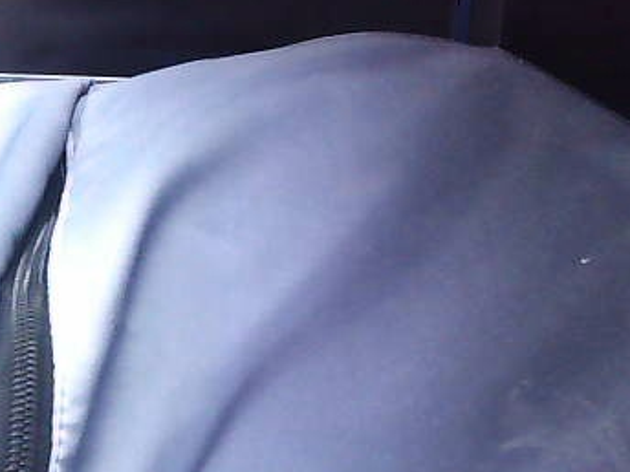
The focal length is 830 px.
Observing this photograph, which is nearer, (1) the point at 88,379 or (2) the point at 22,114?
(1) the point at 88,379

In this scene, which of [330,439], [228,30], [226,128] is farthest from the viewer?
[228,30]

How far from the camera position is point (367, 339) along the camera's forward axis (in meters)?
0.204

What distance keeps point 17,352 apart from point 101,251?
1.47 inches

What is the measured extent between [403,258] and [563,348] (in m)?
0.046

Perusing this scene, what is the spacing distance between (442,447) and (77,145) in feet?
0.545

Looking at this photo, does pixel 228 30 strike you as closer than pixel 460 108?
No

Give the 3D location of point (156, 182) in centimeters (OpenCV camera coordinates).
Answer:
(-4.5, -1.5, 23.3)

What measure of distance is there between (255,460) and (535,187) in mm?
113

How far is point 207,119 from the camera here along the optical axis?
26.1cm

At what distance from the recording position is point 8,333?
0.190 metres

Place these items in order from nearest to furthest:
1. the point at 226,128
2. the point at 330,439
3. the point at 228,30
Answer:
the point at 330,439 < the point at 226,128 < the point at 228,30

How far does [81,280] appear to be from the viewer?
20.6cm

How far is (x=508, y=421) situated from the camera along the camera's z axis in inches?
7.27

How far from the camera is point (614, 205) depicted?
0.233 m

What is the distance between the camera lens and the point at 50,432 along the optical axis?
0.177 meters

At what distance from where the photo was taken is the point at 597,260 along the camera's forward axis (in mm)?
219

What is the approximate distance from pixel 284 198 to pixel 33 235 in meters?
0.072

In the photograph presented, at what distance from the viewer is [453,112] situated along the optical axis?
262 millimetres

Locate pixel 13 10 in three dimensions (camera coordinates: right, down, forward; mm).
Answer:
(-161, -120, 445)

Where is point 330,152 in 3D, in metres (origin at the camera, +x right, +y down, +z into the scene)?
(0.005, -0.025, 0.251)

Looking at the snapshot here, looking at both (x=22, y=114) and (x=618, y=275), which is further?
(x=22, y=114)

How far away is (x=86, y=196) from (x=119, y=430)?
78 mm
